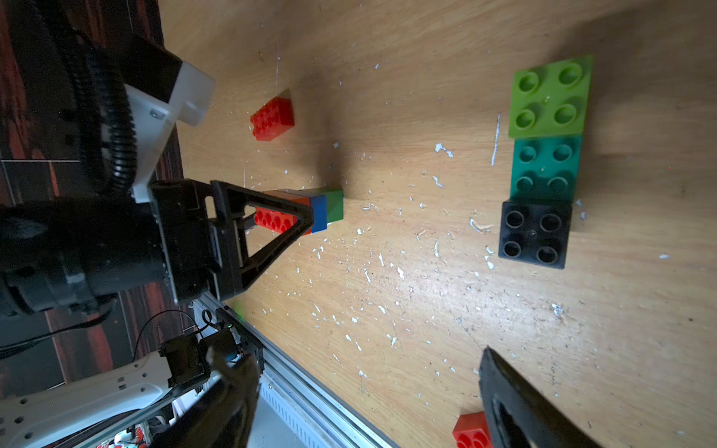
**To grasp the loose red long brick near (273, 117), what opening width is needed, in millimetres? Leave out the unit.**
40

